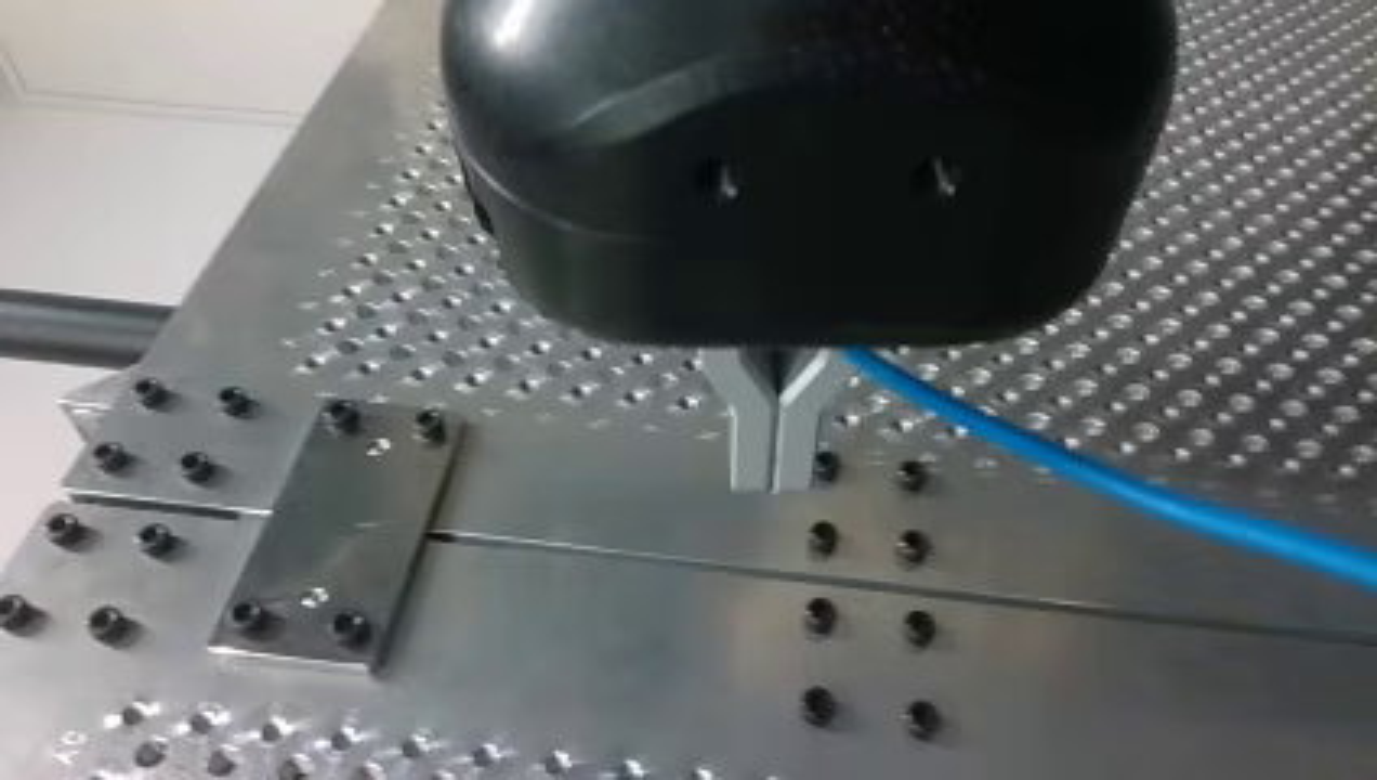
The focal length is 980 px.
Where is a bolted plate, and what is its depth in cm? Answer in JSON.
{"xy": [332, 537], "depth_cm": 31.6}
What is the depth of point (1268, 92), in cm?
53.3
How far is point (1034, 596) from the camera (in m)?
0.32
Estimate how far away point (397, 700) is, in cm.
28.6
